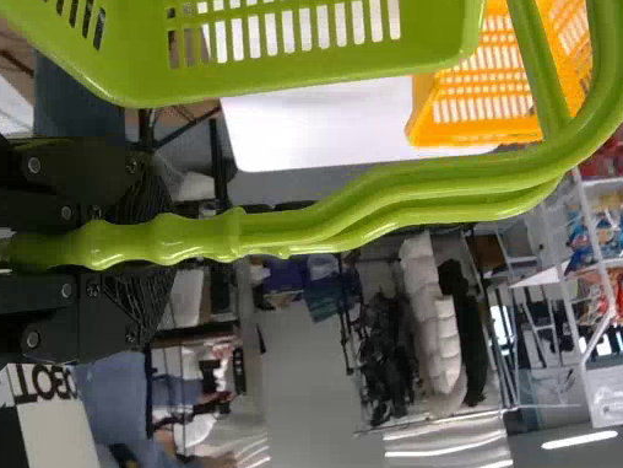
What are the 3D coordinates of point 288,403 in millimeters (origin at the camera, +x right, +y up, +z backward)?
(-233, -1772, -5001)

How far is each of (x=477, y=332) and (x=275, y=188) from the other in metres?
1.790

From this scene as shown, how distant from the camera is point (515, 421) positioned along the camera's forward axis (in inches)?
312.77

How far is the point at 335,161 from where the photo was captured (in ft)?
3.633

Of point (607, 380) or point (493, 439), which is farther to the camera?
point (493, 439)

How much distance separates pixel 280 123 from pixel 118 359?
669 millimetres

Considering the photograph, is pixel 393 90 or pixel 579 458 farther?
pixel 579 458

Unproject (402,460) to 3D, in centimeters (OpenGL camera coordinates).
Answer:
(72.0, -178.1, -369.2)

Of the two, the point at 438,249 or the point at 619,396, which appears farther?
the point at 438,249

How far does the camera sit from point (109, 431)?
3.686ft

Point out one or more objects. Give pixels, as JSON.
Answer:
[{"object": "green basket", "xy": [120, 35]}]

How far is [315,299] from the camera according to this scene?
4524 millimetres

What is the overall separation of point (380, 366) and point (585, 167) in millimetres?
2085

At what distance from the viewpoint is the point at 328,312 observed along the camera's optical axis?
4.602 m

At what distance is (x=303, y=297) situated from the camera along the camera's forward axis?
4970 mm

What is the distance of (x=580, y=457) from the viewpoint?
613.0 cm

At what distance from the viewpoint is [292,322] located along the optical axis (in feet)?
17.103

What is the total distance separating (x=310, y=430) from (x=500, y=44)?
191.35 inches
